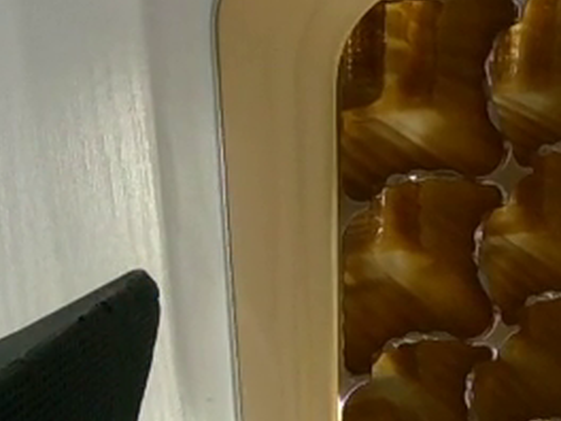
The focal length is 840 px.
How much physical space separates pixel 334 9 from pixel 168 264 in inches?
3.51

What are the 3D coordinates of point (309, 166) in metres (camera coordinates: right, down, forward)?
(0.006, -0.008, 0.161)

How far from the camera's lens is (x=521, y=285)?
0.22 meters

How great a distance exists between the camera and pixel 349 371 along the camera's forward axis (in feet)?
0.62

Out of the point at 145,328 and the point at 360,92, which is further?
the point at 360,92

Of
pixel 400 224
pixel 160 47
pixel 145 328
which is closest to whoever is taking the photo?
pixel 145 328

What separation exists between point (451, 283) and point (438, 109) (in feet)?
0.15

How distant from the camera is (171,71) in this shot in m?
0.20

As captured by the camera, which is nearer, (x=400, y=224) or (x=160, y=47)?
(x=160, y=47)

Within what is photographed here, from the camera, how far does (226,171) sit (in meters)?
0.21

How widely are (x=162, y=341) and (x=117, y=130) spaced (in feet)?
0.20

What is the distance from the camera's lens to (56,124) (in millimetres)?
192

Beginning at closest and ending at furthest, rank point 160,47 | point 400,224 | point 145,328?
point 145,328
point 160,47
point 400,224

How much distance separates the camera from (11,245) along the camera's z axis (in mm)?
199

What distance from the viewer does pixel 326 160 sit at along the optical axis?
15.8cm

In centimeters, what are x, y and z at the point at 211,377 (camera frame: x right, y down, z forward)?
(-1.8, 4.6, 23.8)

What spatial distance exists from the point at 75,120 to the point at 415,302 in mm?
96

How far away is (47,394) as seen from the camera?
111 mm

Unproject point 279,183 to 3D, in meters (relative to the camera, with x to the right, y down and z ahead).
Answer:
(0.000, -0.006, 0.178)

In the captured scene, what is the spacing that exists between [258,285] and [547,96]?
0.313ft

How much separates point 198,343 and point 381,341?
5.5 cm

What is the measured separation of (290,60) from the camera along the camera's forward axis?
16.4 centimetres
